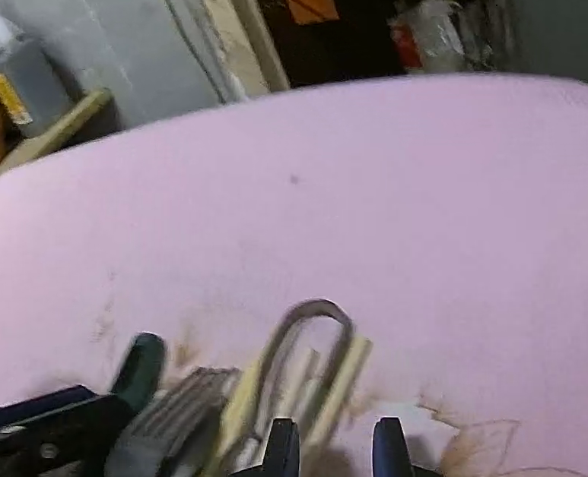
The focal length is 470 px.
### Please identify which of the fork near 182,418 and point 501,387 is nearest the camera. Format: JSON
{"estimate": "point 501,387"}

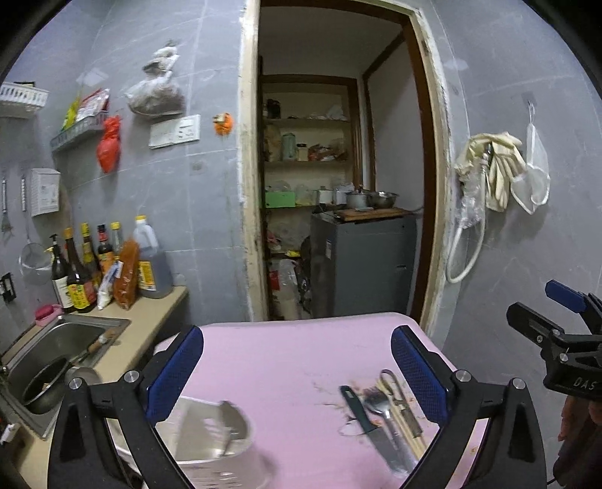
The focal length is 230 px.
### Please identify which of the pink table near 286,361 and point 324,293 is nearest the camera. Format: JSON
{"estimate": "pink table near 286,361"}

